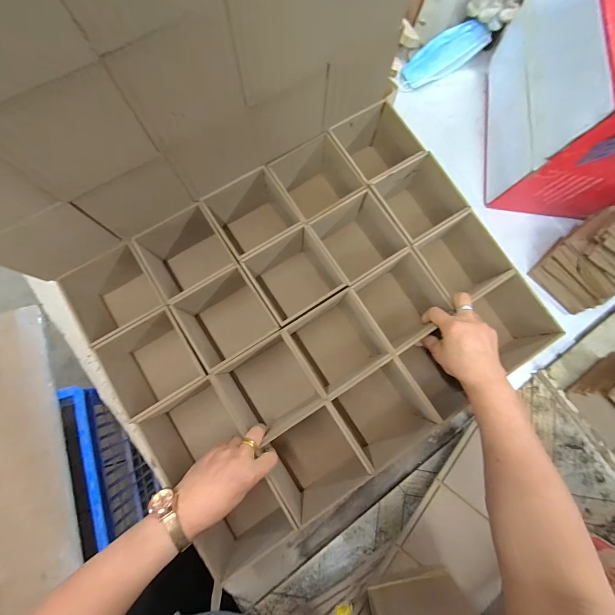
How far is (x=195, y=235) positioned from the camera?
541mm

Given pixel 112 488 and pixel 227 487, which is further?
pixel 112 488

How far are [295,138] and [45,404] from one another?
0.868 meters

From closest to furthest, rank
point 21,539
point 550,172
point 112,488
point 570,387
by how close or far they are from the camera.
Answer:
1. point 550,172
2. point 570,387
3. point 21,539
4. point 112,488

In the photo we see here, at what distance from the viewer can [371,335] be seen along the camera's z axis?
1.425 feet

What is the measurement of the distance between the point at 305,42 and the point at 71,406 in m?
0.890

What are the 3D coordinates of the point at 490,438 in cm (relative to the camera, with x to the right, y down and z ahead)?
(20.4, 14.6, 33.9)

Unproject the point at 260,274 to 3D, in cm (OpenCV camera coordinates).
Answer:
(-8.3, -5.8, 53.1)

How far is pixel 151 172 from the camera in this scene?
46.4cm

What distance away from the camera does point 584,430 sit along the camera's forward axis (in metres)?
0.503

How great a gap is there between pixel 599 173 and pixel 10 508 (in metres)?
1.308

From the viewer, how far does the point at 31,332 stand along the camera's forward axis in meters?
0.757

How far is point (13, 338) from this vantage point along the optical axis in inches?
30.24

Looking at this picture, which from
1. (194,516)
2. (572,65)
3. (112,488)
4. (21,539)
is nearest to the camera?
(194,516)

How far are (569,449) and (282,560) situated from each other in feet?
1.634

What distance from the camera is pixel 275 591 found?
44.8 centimetres

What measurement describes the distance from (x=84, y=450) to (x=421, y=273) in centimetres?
84.2

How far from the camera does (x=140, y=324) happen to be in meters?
0.411

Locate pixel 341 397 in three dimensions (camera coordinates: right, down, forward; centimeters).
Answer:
(5.6, 14.9, 50.1)

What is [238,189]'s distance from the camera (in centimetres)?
47.7

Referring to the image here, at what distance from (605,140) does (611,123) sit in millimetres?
33

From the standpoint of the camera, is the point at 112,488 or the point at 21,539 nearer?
the point at 21,539

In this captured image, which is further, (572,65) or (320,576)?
(320,576)
